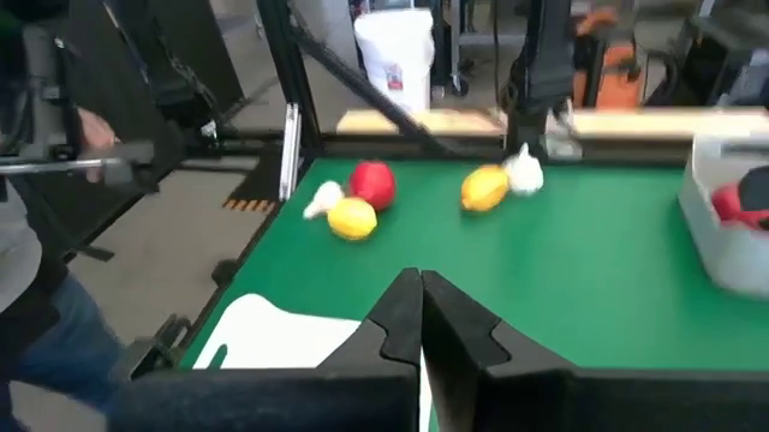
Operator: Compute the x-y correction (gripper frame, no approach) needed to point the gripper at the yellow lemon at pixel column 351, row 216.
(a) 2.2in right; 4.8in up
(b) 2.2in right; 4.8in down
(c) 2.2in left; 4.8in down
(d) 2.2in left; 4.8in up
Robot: c
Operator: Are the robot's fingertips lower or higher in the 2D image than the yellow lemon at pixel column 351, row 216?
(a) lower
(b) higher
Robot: a
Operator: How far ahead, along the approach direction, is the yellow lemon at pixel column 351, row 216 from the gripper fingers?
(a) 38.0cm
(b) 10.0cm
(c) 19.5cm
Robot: a
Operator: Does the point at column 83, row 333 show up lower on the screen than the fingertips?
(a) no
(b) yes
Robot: b
